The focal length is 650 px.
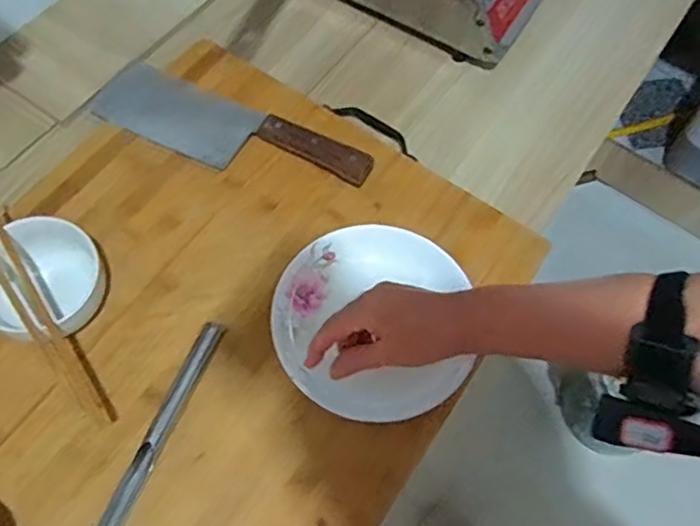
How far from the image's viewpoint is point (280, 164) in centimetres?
64.0

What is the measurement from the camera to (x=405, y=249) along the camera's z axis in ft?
1.91

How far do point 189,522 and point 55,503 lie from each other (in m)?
0.11

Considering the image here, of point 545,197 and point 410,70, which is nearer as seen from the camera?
point 410,70

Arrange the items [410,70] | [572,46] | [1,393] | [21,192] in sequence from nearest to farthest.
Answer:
[1,393] → [21,192] → [410,70] → [572,46]

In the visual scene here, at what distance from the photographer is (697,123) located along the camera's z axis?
1.25 m

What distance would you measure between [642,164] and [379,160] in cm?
98.8

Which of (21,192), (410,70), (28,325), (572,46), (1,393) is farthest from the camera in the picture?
(572,46)

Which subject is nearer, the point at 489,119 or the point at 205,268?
the point at 205,268

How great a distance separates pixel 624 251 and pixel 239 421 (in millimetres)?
1125

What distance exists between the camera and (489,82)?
1.03 meters

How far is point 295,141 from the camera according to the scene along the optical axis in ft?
2.10

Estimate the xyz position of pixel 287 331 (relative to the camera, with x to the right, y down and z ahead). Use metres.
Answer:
(-0.052, 0.058, 0.547)

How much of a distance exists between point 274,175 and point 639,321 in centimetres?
37.4

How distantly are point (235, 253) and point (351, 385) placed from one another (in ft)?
0.56

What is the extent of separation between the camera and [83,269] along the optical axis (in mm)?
562

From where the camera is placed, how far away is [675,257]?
56.09 inches

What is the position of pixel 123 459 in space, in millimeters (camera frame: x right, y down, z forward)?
(-182, 158, 521)

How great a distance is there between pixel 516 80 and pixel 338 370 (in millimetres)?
707

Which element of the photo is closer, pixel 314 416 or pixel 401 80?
pixel 314 416

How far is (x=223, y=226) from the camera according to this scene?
0.61 meters

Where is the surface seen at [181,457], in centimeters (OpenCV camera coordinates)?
(-13.5, 15.6, 52.0)

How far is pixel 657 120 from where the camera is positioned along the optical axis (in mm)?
1413
